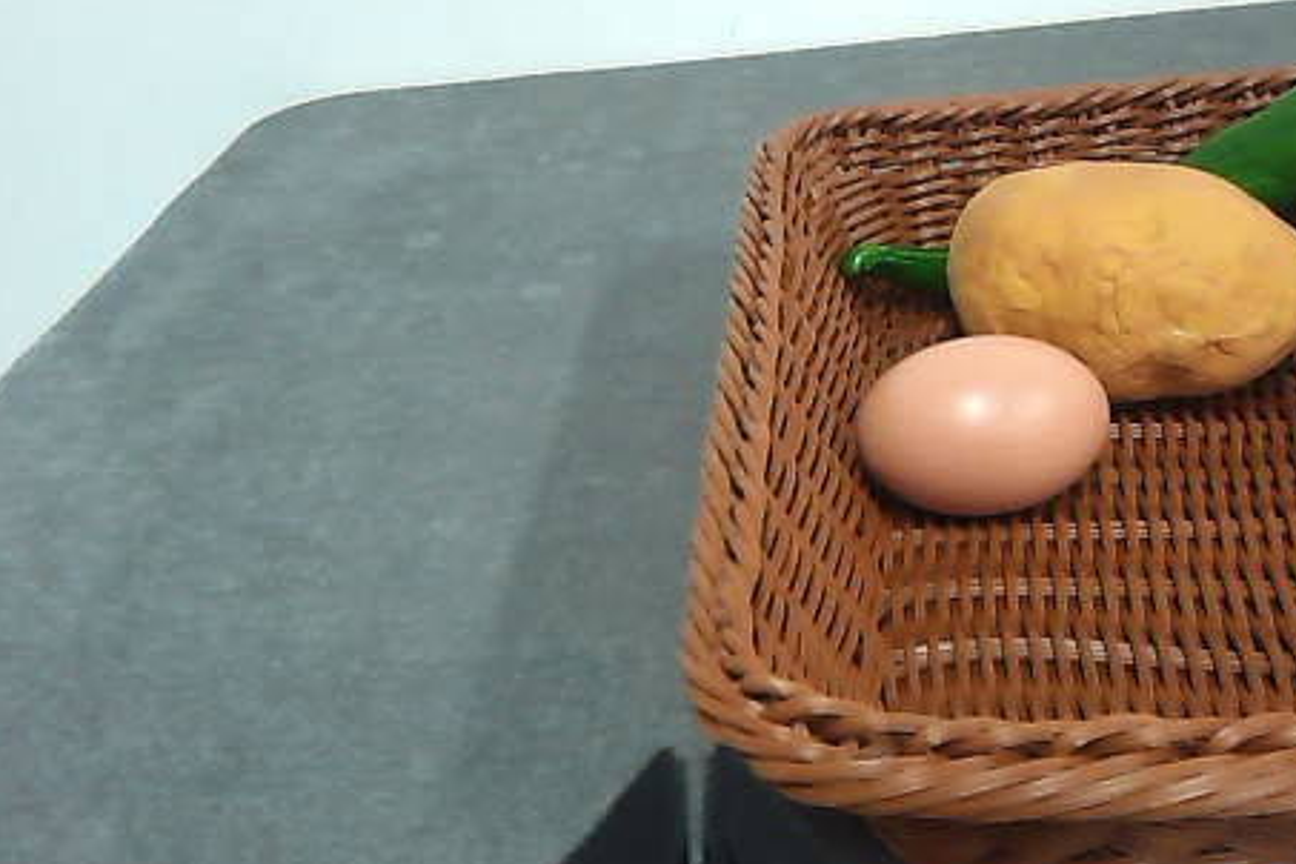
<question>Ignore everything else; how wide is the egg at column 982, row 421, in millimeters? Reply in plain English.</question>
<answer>The real-world width of the egg at column 982, row 421 is close to 58 mm.</answer>
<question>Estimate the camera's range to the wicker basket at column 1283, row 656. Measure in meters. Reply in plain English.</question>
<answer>Looking through the camera, the wicker basket at column 1283, row 656 is about 0.270 m away.</answer>
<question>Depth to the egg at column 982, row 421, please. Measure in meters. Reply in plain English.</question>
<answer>The camera sees the egg at column 982, row 421 at a depth of 0.296 m.</answer>
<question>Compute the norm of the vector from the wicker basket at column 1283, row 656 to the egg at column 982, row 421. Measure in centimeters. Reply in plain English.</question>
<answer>The distance from the wicker basket at column 1283, row 656 to the egg at column 982, row 421 is 7.9 cm.</answer>
